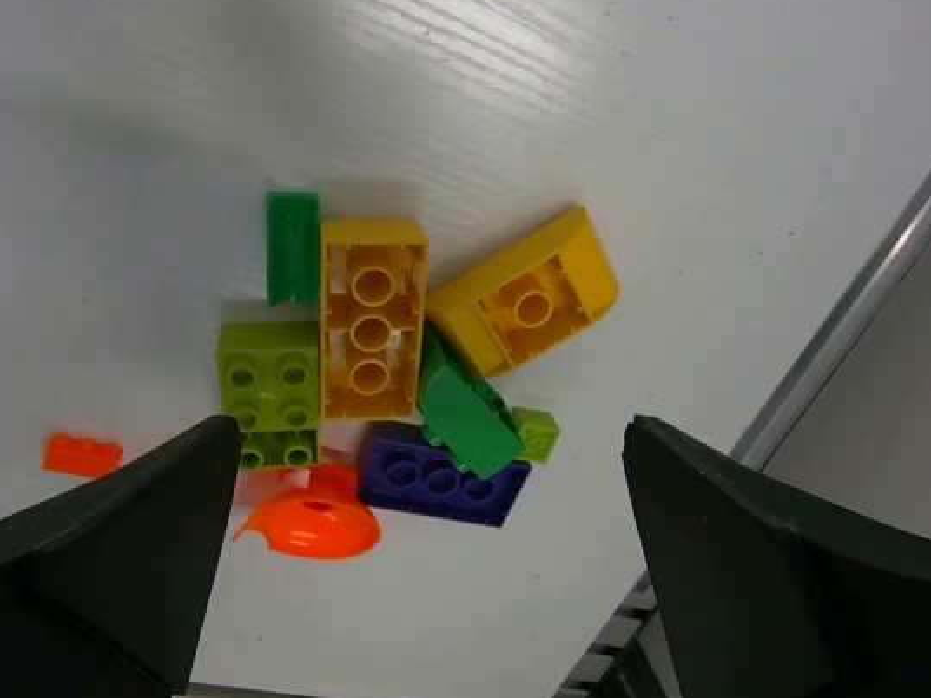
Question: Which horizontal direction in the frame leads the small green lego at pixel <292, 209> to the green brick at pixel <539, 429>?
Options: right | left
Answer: right

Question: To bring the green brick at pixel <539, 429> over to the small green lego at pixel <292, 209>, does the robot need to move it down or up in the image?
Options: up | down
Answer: up

